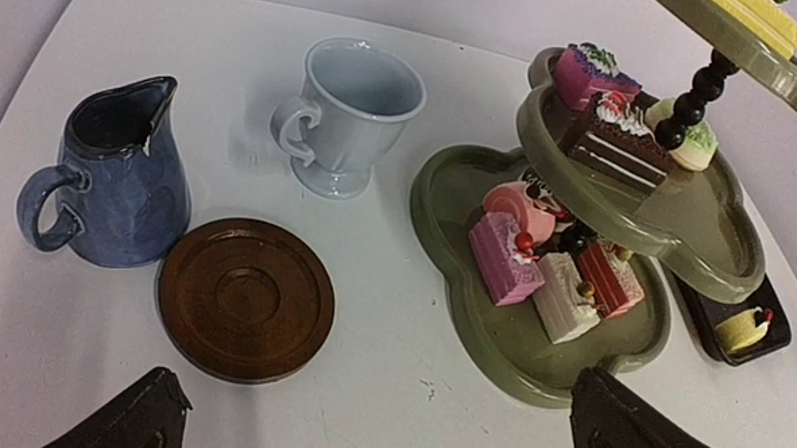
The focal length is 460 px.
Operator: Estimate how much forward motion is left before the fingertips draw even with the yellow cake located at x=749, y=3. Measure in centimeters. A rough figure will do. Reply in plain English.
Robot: The yellow cake located at x=749, y=3 is 13 centimetres ahead.
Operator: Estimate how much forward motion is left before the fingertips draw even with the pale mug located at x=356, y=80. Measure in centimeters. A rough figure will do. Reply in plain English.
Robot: The pale mug located at x=356, y=80 is 27 centimetres ahead.
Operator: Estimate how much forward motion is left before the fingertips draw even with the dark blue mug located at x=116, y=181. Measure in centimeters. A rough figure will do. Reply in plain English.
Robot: The dark blue mug located at x=116, y=181 is 13 centimetres ahead.
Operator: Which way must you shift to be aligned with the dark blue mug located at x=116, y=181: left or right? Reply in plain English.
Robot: Left, no doubt.
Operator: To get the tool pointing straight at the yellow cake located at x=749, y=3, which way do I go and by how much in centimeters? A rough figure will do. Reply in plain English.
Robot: I'd say 19 centimetres right and 9 centimetres up.
